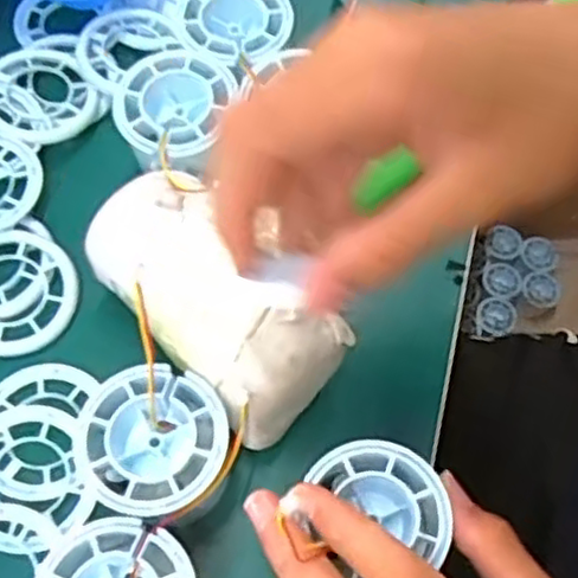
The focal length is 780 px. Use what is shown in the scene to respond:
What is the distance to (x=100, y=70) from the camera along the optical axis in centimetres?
40.9

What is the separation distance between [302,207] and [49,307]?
0.15 metres

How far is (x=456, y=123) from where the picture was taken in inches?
8.45

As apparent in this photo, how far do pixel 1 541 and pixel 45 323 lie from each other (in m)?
0.10

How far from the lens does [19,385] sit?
0.35 m

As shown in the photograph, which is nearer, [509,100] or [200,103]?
[509,100]

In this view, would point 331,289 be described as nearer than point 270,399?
Yes

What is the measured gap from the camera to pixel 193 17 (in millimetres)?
379

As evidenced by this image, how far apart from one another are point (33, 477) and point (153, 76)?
0.18m

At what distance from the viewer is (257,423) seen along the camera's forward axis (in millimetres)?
307

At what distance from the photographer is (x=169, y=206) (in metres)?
0.32

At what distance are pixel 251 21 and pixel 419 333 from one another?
17.0cm

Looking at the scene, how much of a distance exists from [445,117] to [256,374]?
0.13 meters

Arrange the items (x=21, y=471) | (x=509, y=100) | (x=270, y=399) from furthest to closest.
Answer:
(x=21, y=471), (x=270, y=399), (x=509, y=100)

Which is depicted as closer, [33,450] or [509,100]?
[509,100]

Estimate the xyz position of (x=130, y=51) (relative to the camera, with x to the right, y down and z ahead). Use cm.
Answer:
(-8.4, -12.6, 42.3)

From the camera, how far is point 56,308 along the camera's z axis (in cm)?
36.1

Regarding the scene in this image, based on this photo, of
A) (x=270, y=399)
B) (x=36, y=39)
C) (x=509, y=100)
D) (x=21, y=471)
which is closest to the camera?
(x=509, y=100)

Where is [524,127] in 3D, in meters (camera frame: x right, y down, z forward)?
(0.066, -0.045, 0.217)

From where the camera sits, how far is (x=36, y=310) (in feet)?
1.18

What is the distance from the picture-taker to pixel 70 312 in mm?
363

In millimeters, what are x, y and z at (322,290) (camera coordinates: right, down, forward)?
(10, 1, 233)

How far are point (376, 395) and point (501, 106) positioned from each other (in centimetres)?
17.6
